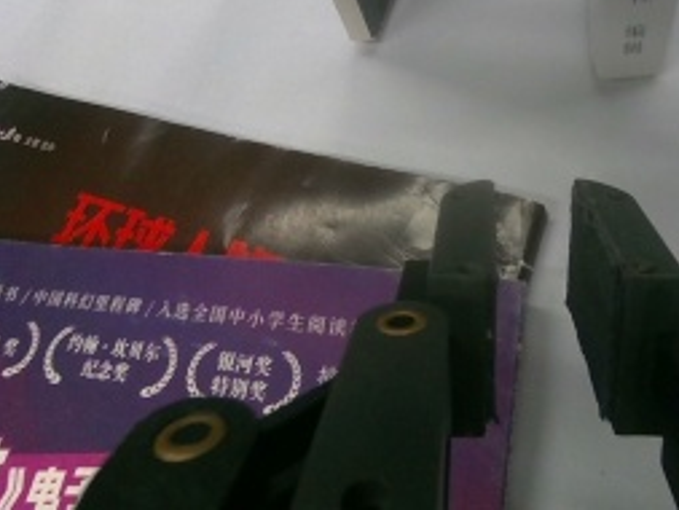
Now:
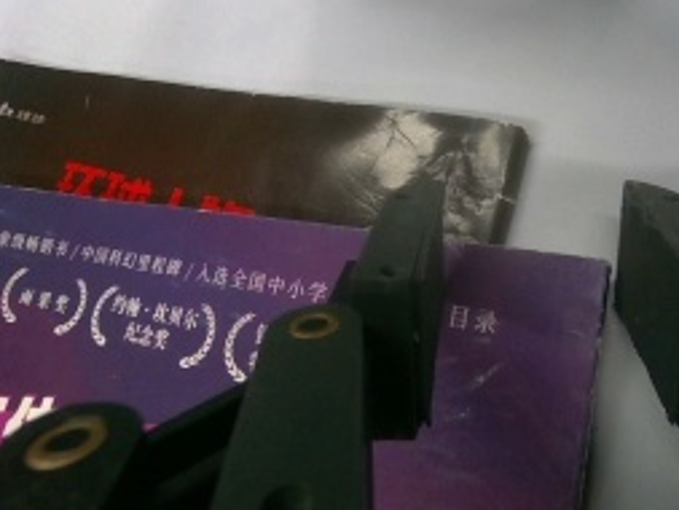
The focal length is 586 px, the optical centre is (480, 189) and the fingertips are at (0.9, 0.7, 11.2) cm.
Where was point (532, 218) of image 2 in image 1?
[545, 287]
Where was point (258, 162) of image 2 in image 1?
[289, 212]
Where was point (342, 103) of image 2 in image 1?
[375, 167]
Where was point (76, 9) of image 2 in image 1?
[96, 45]
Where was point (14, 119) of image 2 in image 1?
[21, 145]
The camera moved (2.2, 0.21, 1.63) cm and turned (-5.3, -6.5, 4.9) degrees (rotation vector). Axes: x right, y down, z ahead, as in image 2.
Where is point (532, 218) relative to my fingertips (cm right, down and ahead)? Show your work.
In image 1: (545, 287)
Lens distortion: small
Without the rotation = (545, 287) rotated by (5.3, 6.5, -4.9) degrees = (618, 225)
Shift in x = 618 − 532 = 86 px
Pixels from centre = 618 − 480 = 138 px
Depth = (focal length × move right − pixels from centre × move ahead) ÷ shift = (586 × 2.2 − 138 × 1.63) ÷ 86 = (1289.2 − 224.94) ÷ 86 = 1064.26 ÷ 86 = 12.4 cm
Right of the camera = (x − centre x) × depth ÷ focal length = (532 − 480) × 12.4 ÷ 586 = 1.1 cm
Down from the camera = (y − centre y) × depth ÷ focal length = (218 − 189) × 12.4 ÷ 586 = 0.6 cm
From the fingertips = (right, down, depth) − fingertips = (1.1, 0.6, 12.4) − (0.9, 0.7, 11.2) = (0.2, -0.1, 1.2) cm
Between the fingers? maybe
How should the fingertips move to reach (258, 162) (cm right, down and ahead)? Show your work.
In image 1: (289, 212)
Lens distortion: small
Without the rotation = (289, 212) rotated by (5.3, 6.5, -4.9) degrees = (361, 171)
Shift in x = 361 − 258 = 103 px
Pixels from centre = 361 − 480 = -119 px
Depth = (focal length × move right − pixels from centre × move ahead) ÷ shift = (586 × 2.2 − (-119) × 1.63) ÷ 103 = (1289.2 − (-193.97)) ÷ 103 = 1483.17 ÷ 103 = 14.4 cm
Right of the camera = (x − centre x) × depth ÷ focal length = (258 − 480) × 14.4 ÷ 586 = -5.5 cm
Down from the camera = (y − centre y) × depth ÷ focal length = (162 − 189) × 14.4 ÷ 586 = -0.7 cm
From the fingertips = (right, down, depth) − fingertips = (-5.5, -0.7, 14.4) − (0.9, 0.7, 11.2) = (-6.4, -1.4, 3.2) cm
Between the fingers? no
